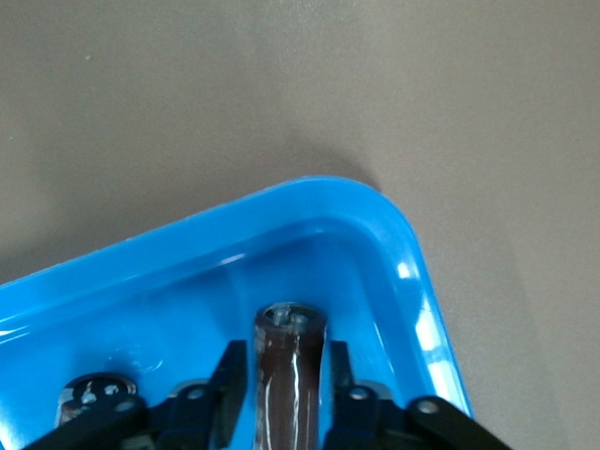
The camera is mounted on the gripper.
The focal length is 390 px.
Q1. How far does the camera sit from pixel 515,360? A rough figure will do. Spell it out.
A1. seventeen centimetres

Q2. Looking at this photo, what's the depth of the tray near 409,256? A rough figure will do. Spell it out.
A2. thirteen centimetres

Q3. What distance separates pixel 44,257 from the camera? A rough figure will do. Spell it out.
A3. eighteen centimetres

Q4. Which has the larger depth value, pixel 414,352 or pixel 133,324?
A4. pixel 133,324

Q5. How much distance separates the camera from pixel 220,197? A rough figure will do. Spell it out.
A5. seventeen centimetres

Q6. How much distance separates the camera from pixel 265,152? A rough figure will do. Spell it out.
A6. sixteen centimetres

Q7. Estimate the distance that separates the tray near 409,256 and pixel 414,352. A rough figure will do. Spell it out.
A7. four centimetres

Q8. Give me the range from the camera to pixel 34,56. A rough figure will do. Spell it out.
A8. sixteen centimetres

